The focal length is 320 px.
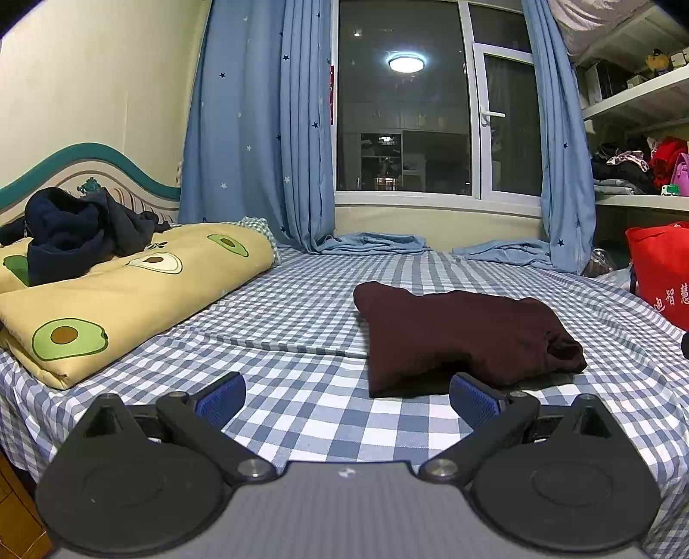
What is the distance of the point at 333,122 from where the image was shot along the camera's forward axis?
1.581m

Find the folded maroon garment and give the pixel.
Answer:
(457,340)

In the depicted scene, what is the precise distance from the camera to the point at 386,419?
32.1 centimetres

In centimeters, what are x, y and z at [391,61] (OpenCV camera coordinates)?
(25.9, -137.9, 147.8)

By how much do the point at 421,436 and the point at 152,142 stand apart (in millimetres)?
1792

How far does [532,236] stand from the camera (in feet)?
4.842

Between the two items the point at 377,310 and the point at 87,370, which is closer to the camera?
the point at 87,370

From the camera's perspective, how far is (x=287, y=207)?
4.991 ft

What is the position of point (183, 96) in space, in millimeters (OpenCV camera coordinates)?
(-977, -1194, 1434)

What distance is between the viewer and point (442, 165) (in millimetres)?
1605

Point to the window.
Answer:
(405,108)

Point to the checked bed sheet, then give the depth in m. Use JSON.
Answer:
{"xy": [302, 301], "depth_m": 0.754}

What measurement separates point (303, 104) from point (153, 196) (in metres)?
0.906

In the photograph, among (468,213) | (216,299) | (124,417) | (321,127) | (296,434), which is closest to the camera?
(124,417)

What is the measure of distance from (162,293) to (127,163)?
113.6 centimetres

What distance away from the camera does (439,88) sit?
4.871 feet

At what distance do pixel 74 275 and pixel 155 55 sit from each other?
1519 millimetres

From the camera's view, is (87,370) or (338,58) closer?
(87,370)

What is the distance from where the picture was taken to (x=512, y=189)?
5.029ft

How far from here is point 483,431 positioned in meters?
0.073
